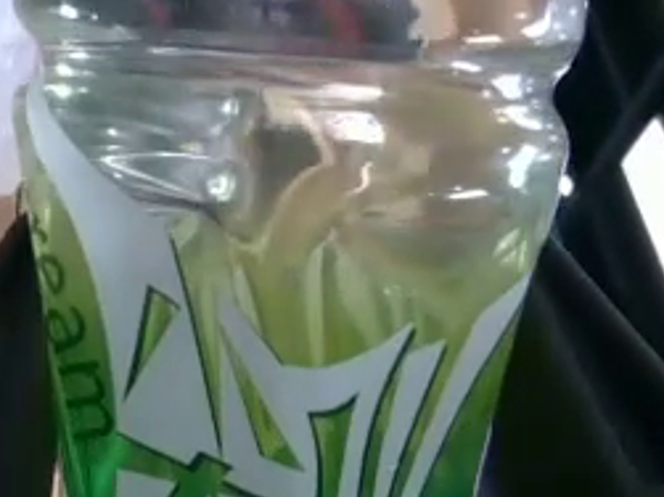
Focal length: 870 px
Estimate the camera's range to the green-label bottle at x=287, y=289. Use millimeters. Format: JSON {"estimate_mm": 84}
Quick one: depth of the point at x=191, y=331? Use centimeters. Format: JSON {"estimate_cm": 8.5}
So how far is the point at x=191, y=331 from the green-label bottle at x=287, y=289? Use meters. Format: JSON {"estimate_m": 0.010}
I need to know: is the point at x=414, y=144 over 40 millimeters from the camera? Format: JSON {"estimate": true}
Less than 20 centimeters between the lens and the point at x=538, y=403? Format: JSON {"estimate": true}
